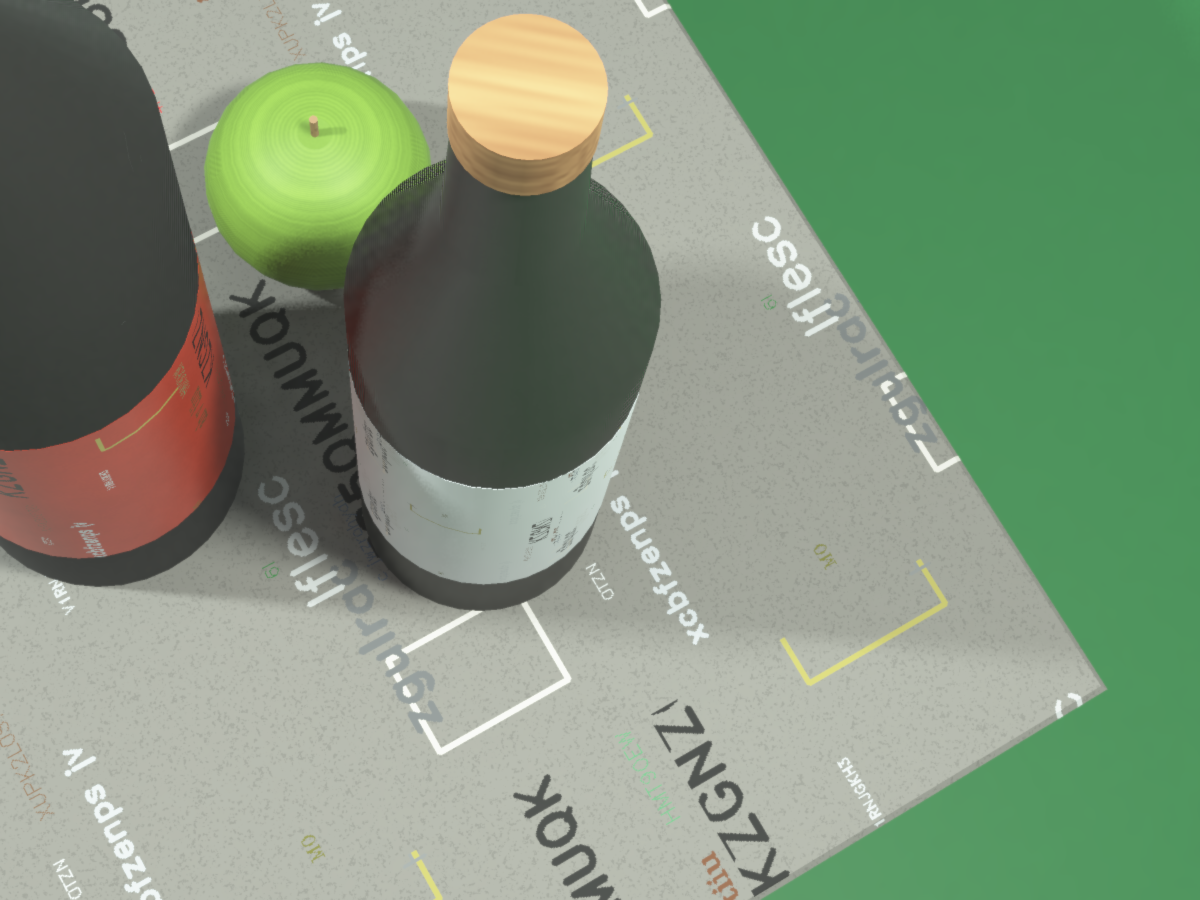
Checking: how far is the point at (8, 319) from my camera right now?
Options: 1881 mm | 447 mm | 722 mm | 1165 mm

447 mm

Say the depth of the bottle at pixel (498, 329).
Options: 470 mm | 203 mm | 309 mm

470 mm

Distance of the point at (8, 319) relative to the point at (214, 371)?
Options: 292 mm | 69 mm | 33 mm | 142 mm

142 mm

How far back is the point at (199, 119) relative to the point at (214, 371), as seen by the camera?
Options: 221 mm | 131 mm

131 mm

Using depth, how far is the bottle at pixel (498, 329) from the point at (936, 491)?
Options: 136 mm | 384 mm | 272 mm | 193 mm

272 mm

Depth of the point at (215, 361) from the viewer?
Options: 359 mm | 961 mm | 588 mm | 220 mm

588 mm

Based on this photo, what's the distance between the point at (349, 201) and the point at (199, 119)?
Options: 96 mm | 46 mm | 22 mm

96 mm

